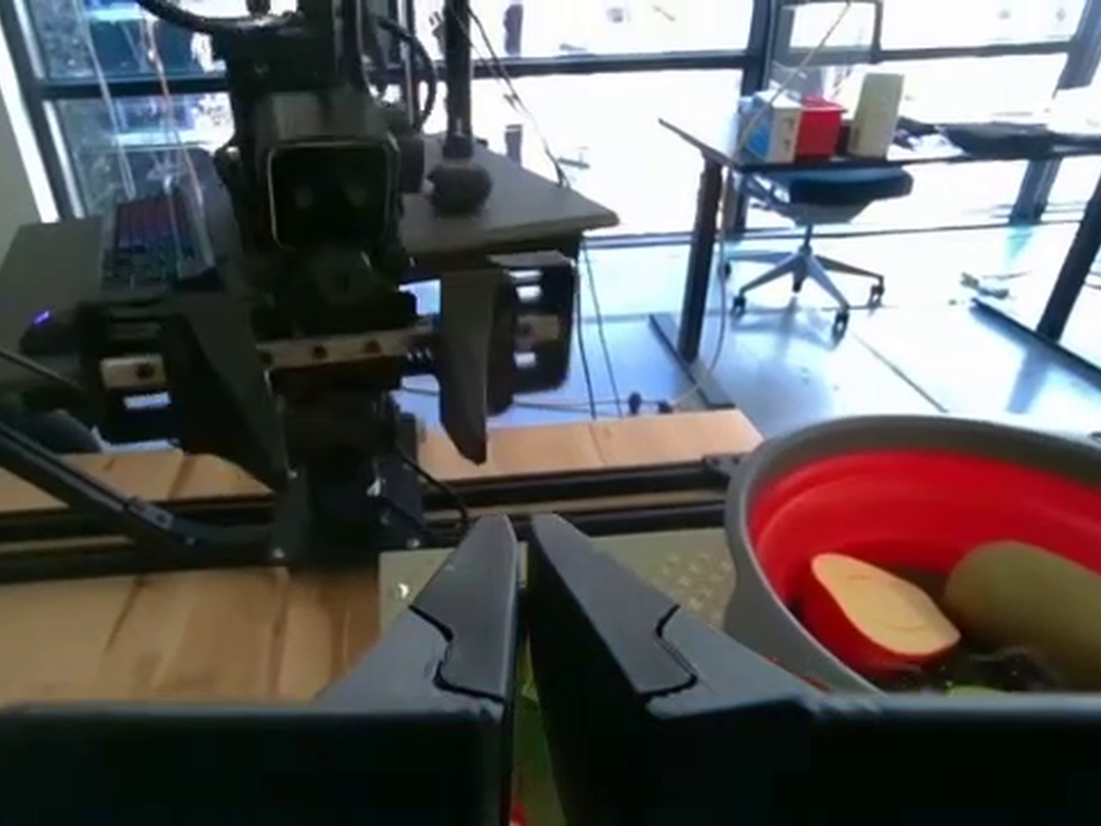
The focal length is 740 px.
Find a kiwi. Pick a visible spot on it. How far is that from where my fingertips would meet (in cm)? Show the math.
Where the fingertips would meet: pixel (529, 538), depth ~ 10.9 cm
Kiwi: pixel (1031, 599), depth ~ 28.5 cm
Ahead = object depth - fingertip depth = 28.5 - 10.9 = 17.6 cm
Right of the fingertips ~ 21.3 cm
Down from the fingertips ~ 5.5 cm
Total distance = sqrt(ahead**2 + right**2 + down**2) = sqrt(17.6**2 + 21.3**2 + 5.5**2) = 28.2 cm
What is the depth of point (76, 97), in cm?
322.1
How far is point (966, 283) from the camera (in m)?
3.165
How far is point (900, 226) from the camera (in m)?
3.579
